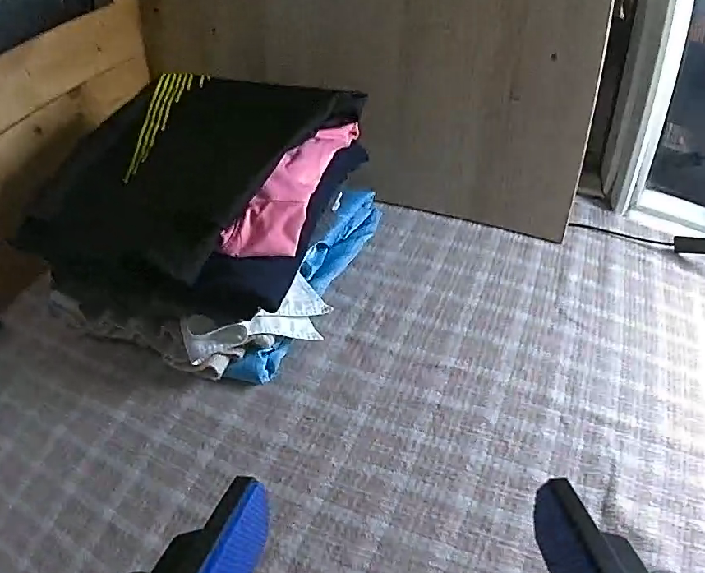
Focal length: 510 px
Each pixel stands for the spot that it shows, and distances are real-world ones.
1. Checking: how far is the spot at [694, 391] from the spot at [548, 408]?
It comes to 5.4 in.
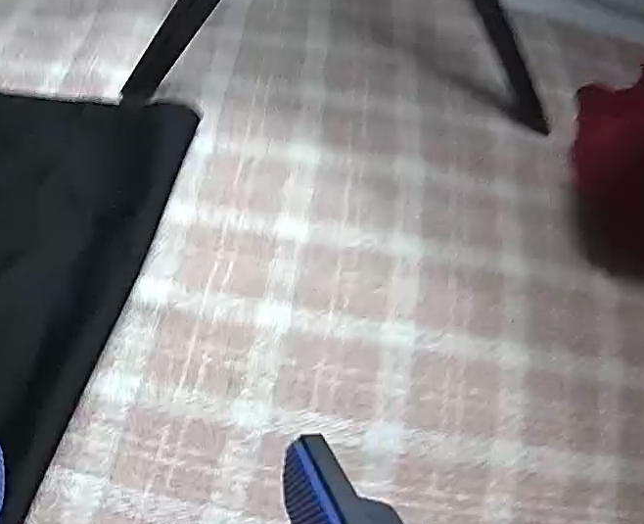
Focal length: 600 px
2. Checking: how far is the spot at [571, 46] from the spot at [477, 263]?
It comes to 6.3 in.
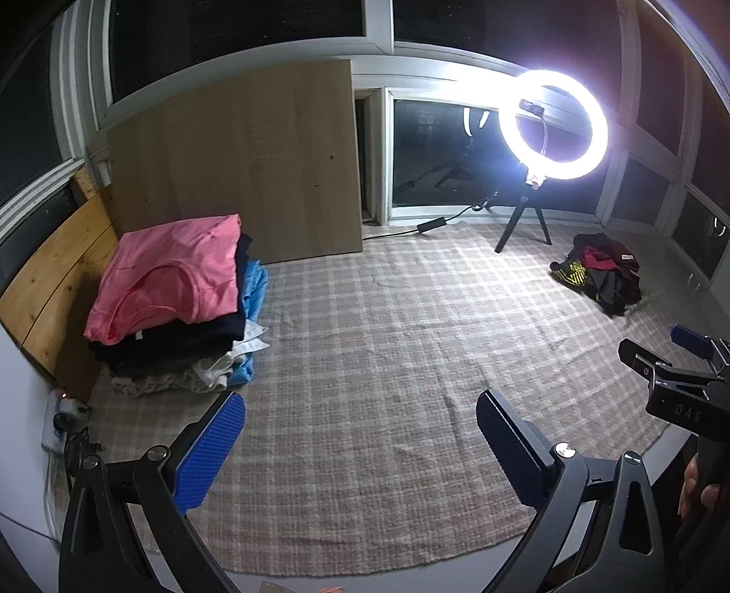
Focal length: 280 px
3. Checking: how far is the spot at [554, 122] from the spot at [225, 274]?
It comes to 28.8 in.
